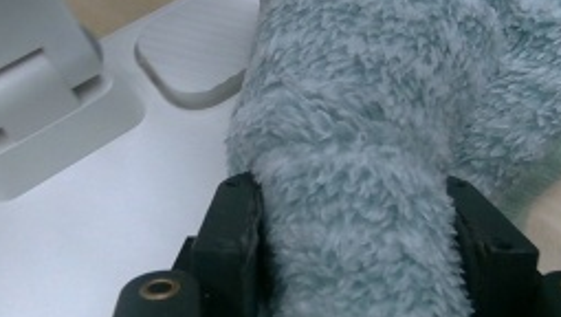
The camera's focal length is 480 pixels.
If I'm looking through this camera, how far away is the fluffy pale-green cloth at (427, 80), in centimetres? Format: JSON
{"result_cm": 8.6}

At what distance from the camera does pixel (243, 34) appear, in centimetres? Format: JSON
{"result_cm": 16.5}

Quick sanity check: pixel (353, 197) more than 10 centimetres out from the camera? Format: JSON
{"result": false}

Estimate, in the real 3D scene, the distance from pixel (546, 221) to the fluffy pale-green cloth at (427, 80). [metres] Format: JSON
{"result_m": 0.073}

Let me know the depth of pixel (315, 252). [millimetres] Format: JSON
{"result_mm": 74}

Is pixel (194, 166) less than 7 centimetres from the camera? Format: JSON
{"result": false}

